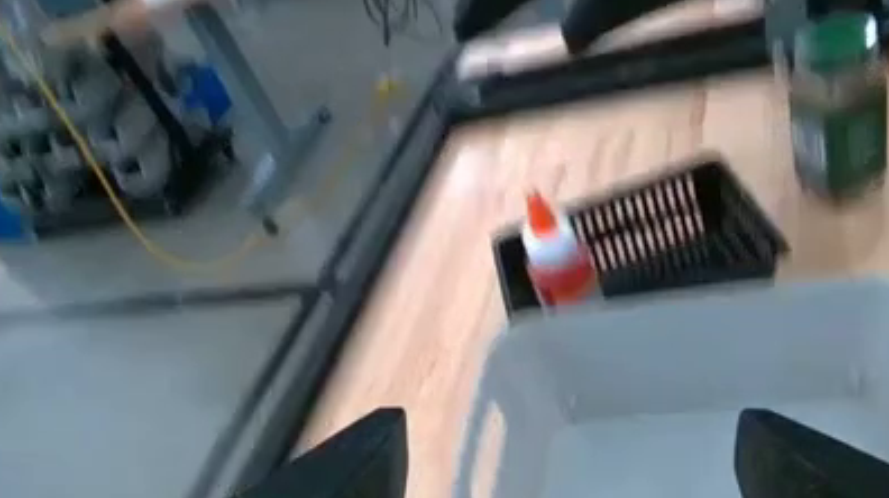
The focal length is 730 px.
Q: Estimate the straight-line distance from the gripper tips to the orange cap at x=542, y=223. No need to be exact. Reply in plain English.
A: The gap between the jaw tips and the orange cap at x=542, y=223 is about 0.28 m.
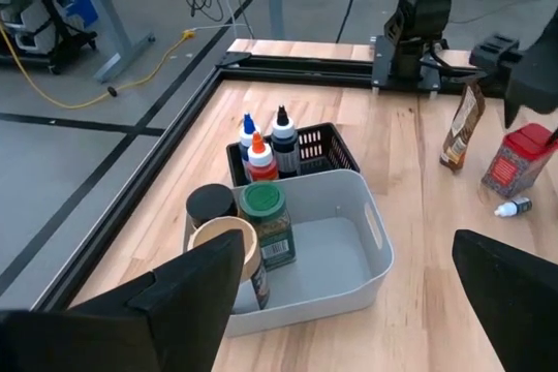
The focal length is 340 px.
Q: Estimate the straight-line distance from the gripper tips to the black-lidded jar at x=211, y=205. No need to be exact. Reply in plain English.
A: The gap between the jaw tips and the black-lidded jar at x=211, y=205 is about 0.22 m.
